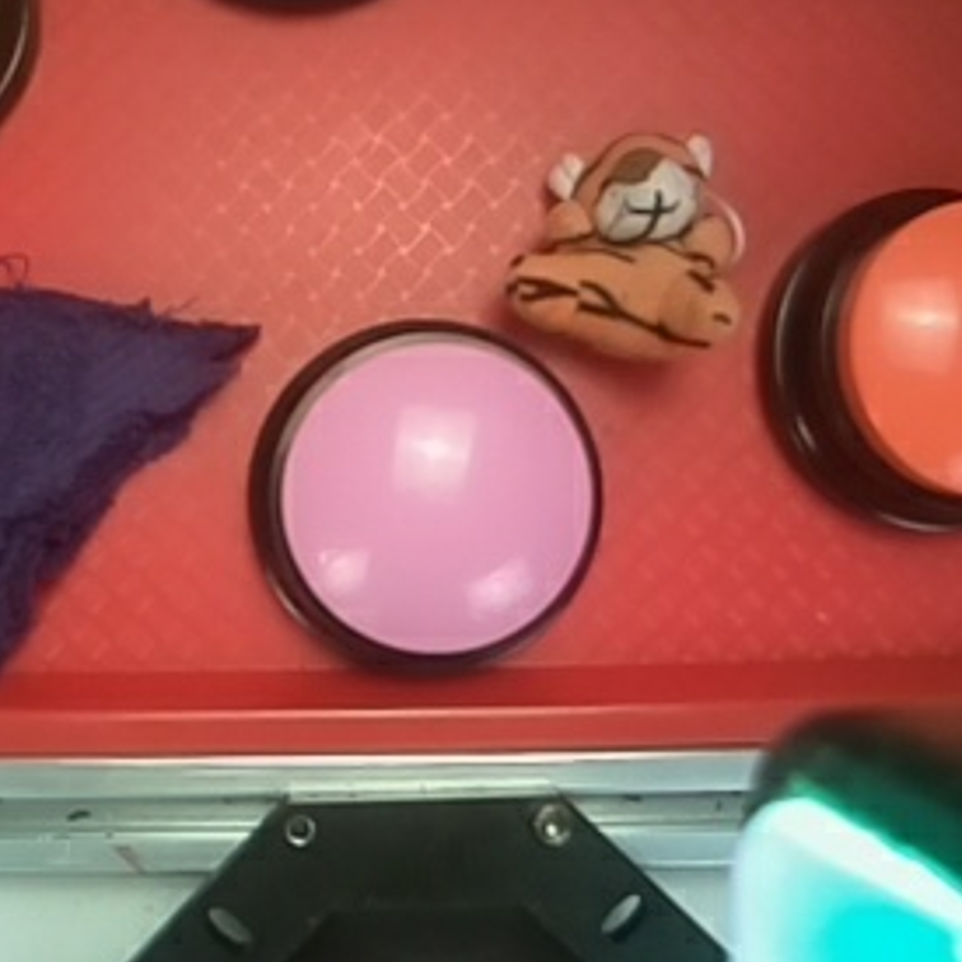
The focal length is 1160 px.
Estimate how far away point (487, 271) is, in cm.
29.4
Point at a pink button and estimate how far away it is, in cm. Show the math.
Location: (428, 494)
Edge pixels: (253, 496), (599, 496)
Size in pixels = 599 − 253 = 346 px
Physical size ≈ 7.9 cm
Distance = focal length × physical size / size in pixels = 1160 × 7.9 / 346 = 26.5 cm
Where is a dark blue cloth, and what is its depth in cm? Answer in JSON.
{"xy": [29, 474], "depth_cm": 26.9}
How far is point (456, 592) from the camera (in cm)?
25.9
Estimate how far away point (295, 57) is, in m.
0.297
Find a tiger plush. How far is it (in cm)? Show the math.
Location: (631, 253)
Edge pixels: (624, 138), (624, 358)
Size in pixels = 358 − 138 = 220 px
Physical size ≈ 5.2 cm
Distance = focal length × physical size / size in pixels = 1160 × 5.2 / 220 = 27.4 cm
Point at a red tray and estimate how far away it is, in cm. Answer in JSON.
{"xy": [834, 15], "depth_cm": 30.0}
